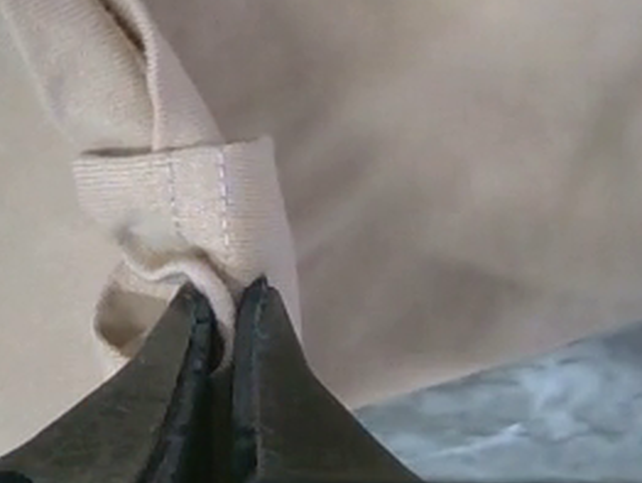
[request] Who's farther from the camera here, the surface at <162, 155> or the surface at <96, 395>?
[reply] The surface at <162, 155>.
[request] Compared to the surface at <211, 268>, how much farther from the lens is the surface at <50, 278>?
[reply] 63 mm.
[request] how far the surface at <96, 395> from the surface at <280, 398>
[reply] 19 mm.
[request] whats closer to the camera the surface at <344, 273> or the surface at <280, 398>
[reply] The surface at <280, 398>.
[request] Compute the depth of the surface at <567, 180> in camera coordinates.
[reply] 198 mm.
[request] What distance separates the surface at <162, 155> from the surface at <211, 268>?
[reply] 21 mm.
